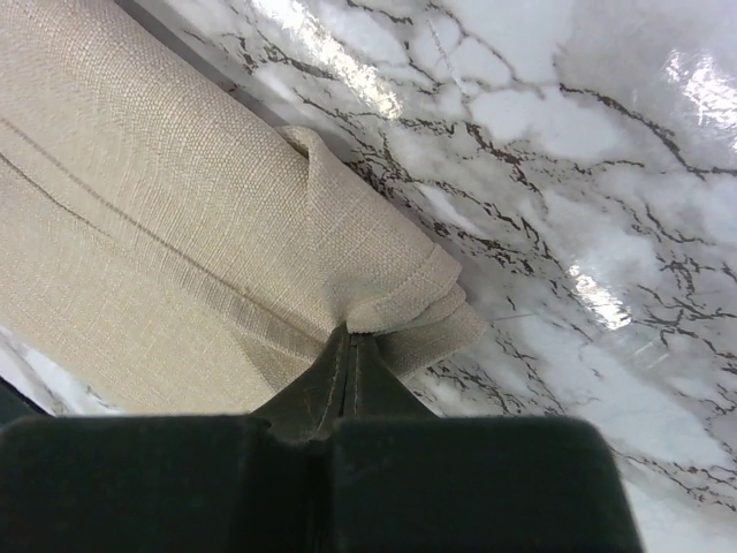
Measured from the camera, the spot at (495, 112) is 107 millimeters away.
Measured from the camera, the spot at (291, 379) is 170 millimeters away.
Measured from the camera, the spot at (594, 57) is 94 millimeters away.
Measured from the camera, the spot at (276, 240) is 134 millimeters away.
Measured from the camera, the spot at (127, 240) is 158 millimeters away.
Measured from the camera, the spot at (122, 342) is 196 millimeters away.
